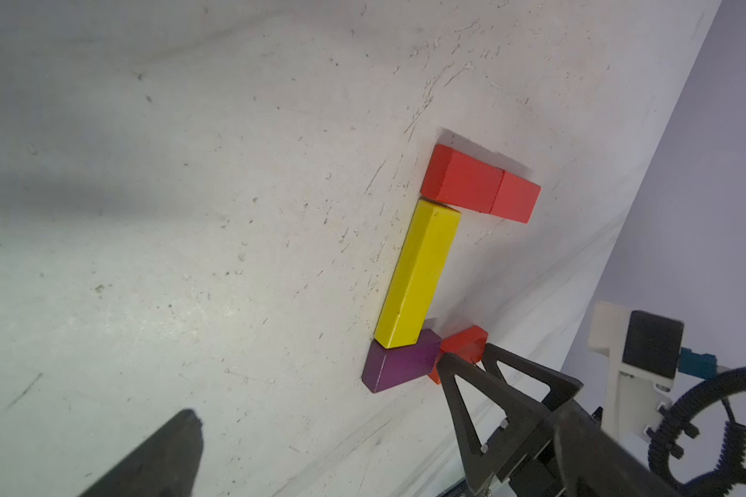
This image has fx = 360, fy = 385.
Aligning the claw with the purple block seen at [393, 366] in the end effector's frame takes 1 centimetre right and 9 centimetres down.
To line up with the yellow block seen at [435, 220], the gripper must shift right.
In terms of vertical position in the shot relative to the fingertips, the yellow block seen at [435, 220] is further up.
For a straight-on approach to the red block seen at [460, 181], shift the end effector 5 centimetres right and 2 centimetres up.
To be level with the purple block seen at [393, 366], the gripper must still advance 11 centimetres.
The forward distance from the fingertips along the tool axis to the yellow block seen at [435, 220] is 13 centimetres.
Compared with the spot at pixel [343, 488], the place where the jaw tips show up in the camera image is higher.
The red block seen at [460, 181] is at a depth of 21 centimetres.
